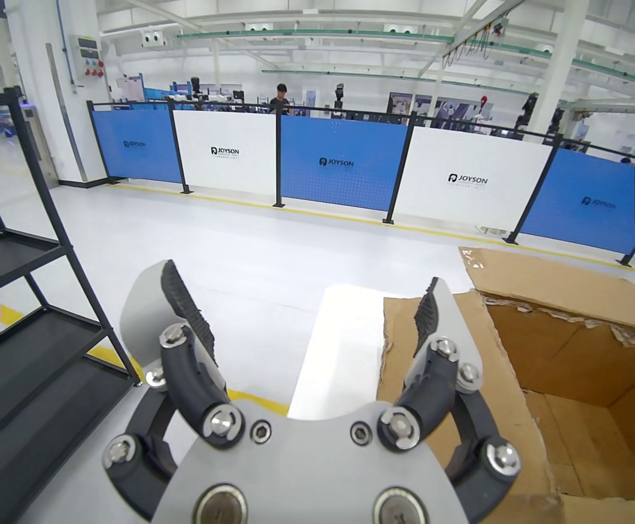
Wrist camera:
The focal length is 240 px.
Operator: What is the distance between the camera and point (351,218)? Reply in plain English.
Robot: The depth is 2.93 metres.
Operator: What is the distance between the camera and point (78,313)? Reply in plain English.
Robot: The depth is 1.32 metres.
Operator: What is the distance between the camera and point (83,271)? Reply in plain English.
Robot: The depth is 0.69 metres.
Operator: What is the distance between the camera and point (255,153)? Reply in plain English.
Robot: The depth is 2.95 metres.
